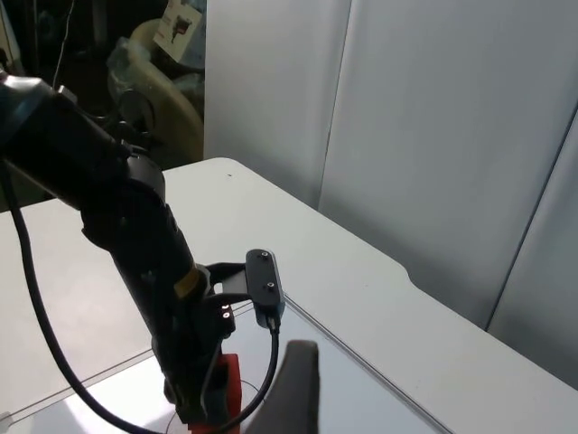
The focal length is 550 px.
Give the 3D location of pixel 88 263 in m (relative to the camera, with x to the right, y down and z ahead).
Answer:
(-0.291, 0.044, 0.805)

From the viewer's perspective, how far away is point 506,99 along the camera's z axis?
0.741 metres

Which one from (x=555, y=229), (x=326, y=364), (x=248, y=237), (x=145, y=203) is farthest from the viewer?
(x=248, y=237)

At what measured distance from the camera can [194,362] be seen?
45.5cm

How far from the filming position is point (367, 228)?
3.312ft

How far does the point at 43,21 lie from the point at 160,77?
1.900ft

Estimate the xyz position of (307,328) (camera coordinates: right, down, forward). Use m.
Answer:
(0.026, 0.129, 0.743)

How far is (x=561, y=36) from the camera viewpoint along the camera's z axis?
66.6 cm

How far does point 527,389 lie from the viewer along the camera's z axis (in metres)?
0.711

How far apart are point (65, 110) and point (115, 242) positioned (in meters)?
0.091

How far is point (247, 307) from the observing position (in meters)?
0.761

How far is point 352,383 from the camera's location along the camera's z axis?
0.670 meters

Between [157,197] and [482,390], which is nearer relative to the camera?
[157,197]

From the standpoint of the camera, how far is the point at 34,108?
1.047 feet

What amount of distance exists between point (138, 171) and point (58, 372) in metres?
0.372

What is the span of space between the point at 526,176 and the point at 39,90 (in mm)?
632

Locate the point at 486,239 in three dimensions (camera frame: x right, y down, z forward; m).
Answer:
(0.295, 0.009, 0.826)

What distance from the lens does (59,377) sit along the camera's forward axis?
24.66 inches

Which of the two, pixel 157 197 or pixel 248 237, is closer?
pixel 157 197

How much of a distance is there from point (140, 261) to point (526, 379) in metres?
0.563

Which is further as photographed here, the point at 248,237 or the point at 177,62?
the point at 177,62

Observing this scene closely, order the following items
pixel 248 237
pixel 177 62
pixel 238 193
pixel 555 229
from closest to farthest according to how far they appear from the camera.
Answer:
pixel 555 229
pixel 248 237
pixel 238 193
pixel 177 62

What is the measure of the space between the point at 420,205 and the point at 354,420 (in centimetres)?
40.4
